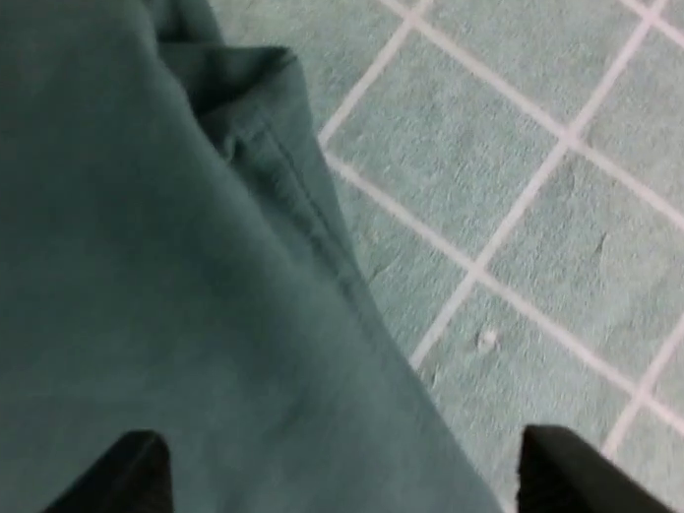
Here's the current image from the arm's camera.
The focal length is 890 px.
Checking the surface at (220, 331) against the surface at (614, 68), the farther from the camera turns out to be the surface at (614, 68).
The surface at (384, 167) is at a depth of 21.2cm.
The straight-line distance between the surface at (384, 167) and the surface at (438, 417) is 6.0cm.
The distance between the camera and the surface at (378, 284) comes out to 20.6cm.
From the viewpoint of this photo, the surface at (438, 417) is 20.1cm away.
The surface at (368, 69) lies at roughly 21.5cm from the camera.
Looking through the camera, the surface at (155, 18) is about 20.1cm away.
